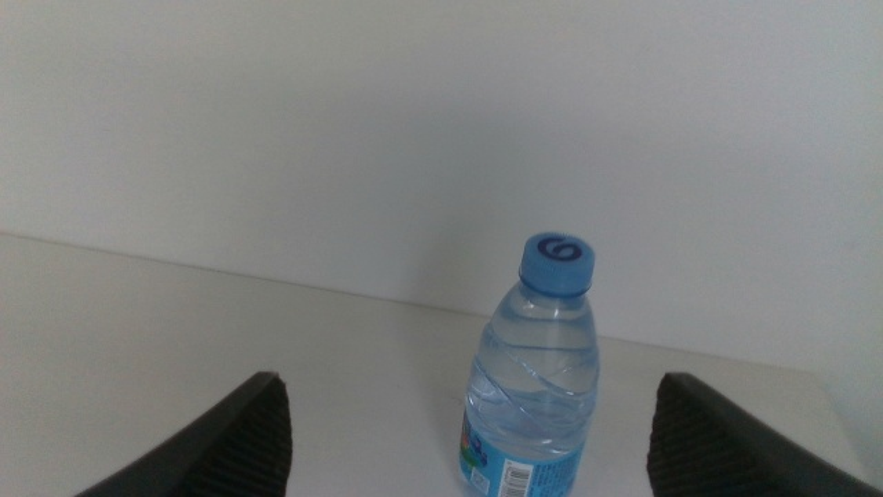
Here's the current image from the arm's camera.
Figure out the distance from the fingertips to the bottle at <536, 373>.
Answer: 195 millimetres.
